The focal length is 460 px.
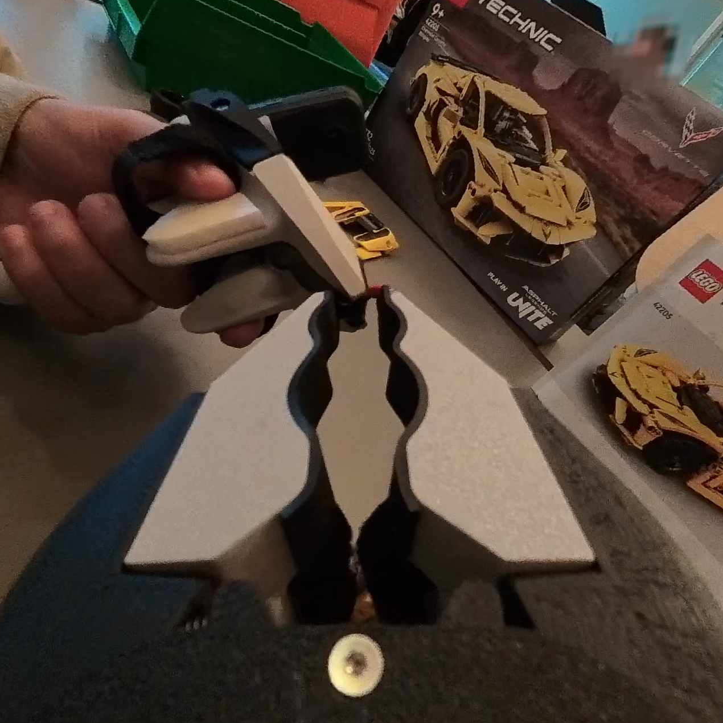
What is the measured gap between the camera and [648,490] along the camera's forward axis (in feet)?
1.256

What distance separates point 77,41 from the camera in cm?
47.9

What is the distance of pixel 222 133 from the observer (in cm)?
17.2

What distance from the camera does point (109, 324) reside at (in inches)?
7.91

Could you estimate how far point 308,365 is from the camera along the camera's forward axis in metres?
0.102

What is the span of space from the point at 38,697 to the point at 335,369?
0.916ft

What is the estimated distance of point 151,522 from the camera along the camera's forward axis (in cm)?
7.0

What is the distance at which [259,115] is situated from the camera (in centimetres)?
24.0

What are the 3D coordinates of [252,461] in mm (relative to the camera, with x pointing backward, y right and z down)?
(-80, -19, 17)

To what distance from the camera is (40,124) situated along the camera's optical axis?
0.183m

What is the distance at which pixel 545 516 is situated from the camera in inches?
2.77

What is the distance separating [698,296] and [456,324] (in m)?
0.201

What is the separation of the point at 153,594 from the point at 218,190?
13.5 centimetres

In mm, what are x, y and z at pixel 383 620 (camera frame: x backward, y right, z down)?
(-204, 9, 113)

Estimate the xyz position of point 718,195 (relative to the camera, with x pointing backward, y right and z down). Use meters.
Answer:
(-0.397, 0.313, -0.146)

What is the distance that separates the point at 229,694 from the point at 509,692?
0.095ft

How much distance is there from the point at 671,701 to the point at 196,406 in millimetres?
83
